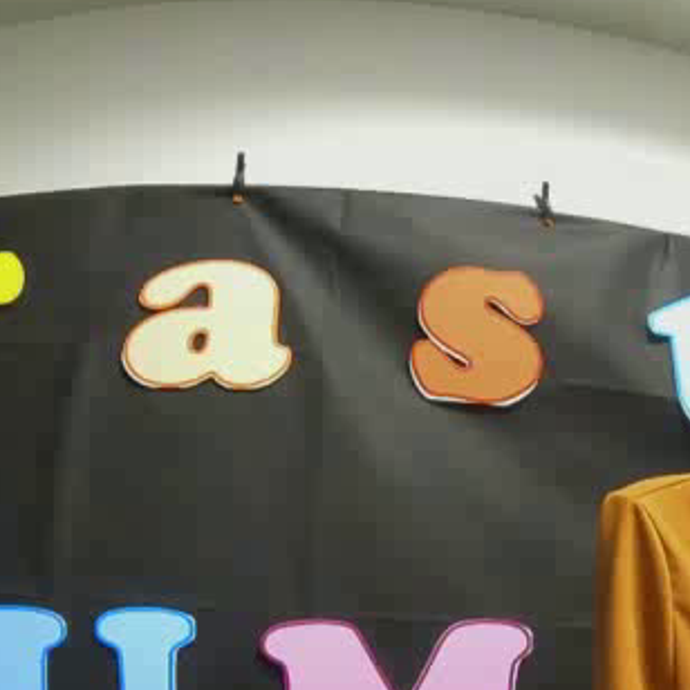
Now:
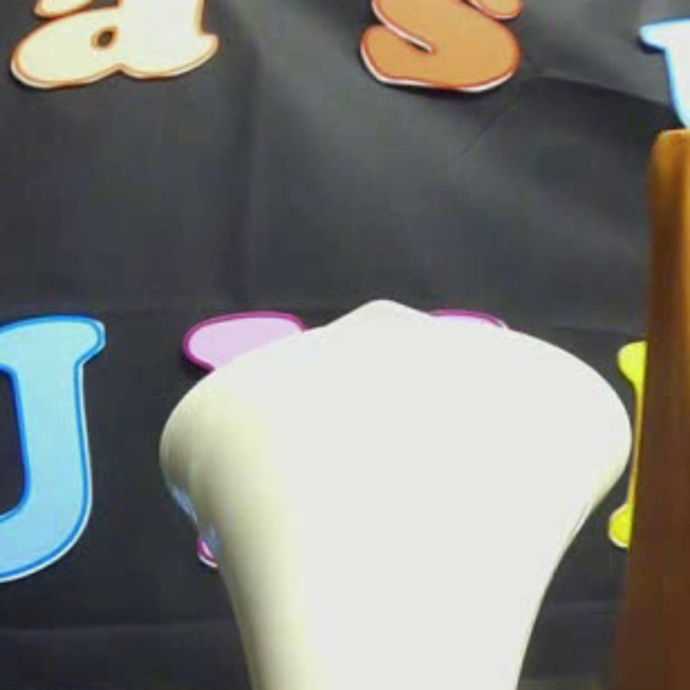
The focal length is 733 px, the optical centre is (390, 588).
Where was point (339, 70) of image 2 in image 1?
[391, 382]
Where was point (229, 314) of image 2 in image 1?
[298, 619]
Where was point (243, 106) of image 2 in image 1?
[312, 417]
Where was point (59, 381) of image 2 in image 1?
[156, 663]
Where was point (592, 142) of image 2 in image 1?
[603, 446]
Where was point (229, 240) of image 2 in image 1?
[299, 549]
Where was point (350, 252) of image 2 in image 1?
[400, 565]
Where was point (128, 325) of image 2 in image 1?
[215, 620]
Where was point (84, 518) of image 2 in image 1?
out of view
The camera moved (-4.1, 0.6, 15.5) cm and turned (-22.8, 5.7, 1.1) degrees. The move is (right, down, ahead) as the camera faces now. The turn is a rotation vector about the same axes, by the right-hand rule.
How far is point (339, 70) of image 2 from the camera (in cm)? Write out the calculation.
Match in image 1: (391, 382)
Lens distortion: too large to triangulate
Depth ≈ 64.6 cm
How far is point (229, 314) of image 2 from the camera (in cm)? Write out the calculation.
Match in image 1: (298, 619)
Lens distortion: too large to triangulate
Depth ≈ 72.8 cm
